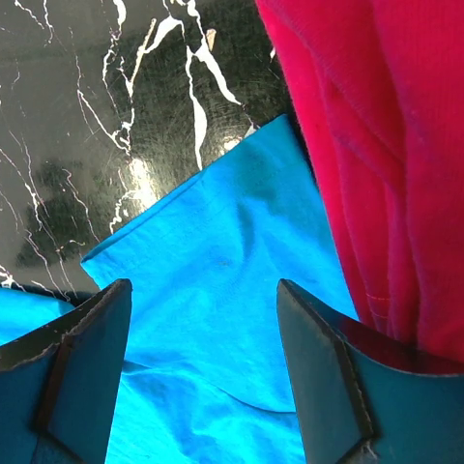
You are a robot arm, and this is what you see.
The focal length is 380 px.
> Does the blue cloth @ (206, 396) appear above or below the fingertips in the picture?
Below
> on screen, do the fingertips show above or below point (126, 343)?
Above
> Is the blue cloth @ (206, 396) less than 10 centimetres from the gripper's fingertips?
No
